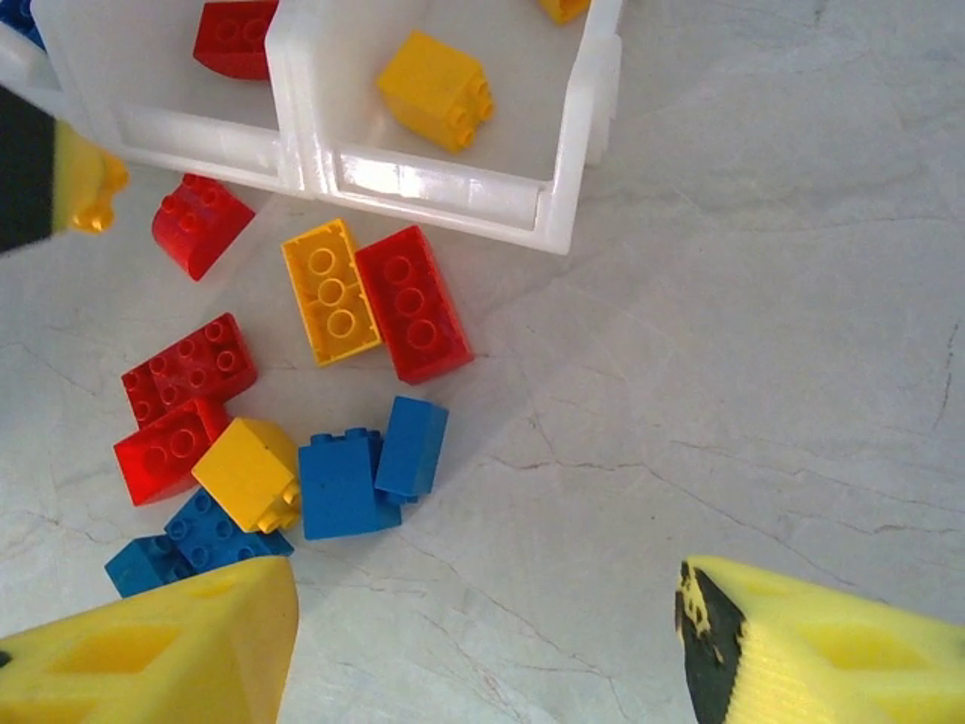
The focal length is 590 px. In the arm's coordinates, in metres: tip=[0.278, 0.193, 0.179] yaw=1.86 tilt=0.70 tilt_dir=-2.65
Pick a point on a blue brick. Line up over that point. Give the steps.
Blue brick: at (343, 504)
Going straight down, the gripper lands at: (550, 532)
Gap right in the image ≈ -0.081 m
Gap up in the image ≈ 0.013 m
Image right, in the arm's axes = (cos(yaw), sin(yaw)) = (cos(1.86), sin(1.86)) = (-0.285, 0.958)
Image up, in the arm's axes = (-sin(yaw), cos(yaw)) = (-0.958, -0.285)
Move = gap right × image right + gap up × image up = -0.081 × (-0.285, 0.958) + 0.013 × (-0.958, -0.285) = (0.011, -0.081) m
New position = tip + move = (0.278, 0.193) + (0.011, -0.081) = (0.289, 0.112) m
Distance to move = √(0.011² + (-0.081)²) = 0.082 m
Already lined up (within 0.02 m)? 0.082 ≥ 0.02, so no
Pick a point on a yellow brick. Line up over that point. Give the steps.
Yellow brick: at (249, 468)
Going straight down, the gripper lands at: (550, 532)
Gap right in the image ≈ -0.124 m
Gap up in the image ≈ 0.029 m
Image right, in the arm's axes = (cos(yaw), sin(yaw)) = (cos(1.86), sin(1.86)) = (-0.285, 0.958)
Image up, in the arm's axes = (-sin(yaw), cos(yaw)) = (-0.958, -0.285)
Move = gap right × image right + gap up × image up = -0.124 × (-0.285, 0.958) + 0.029 × (-0.958, -0.285) = (0.008, -0.127) m
New position = tip + move = (0.278, 0.193) + (0.008, -0.127) = (0.286, 0.066) m
Distance to move = √(0.008² + (-0.127)²) = 0.127 m
Already lined up (within 0.02 m)? 0.127 ≥ 0.02, so no
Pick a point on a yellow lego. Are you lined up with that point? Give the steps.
Yellow lego: at (433, 86)
Going straight down, the gripper lands at: (550, 532)
Gap right in the image ≈ -0.040 m
Gap up in the image ≈ 0.192 m
Image right, in the arm's axes = (cos(yaw), sin(yaw)) = (cos(1.86), sin(1.86)) = (-0.285, 0.958)
Image up, in the arm's axes = (-sin(yaw), cos(yaw)) = (-0.958, -0.285)
Move = gap right × image right + gap up × image up = -0.040 × (-0.285, 0.958) + 0.192 × (-0.958, -0.285) = (-0.173, -0.093) m
New position = tip + move = (0.278, 0.193) + (-0.173, -0.093) = (0.105, 0.100) m
Distance to move = √((-0.173)² + (-0.093)²) = 0.196 m
Lined up (within 0.02 m)? 0.196 ≥ 0.02, so no
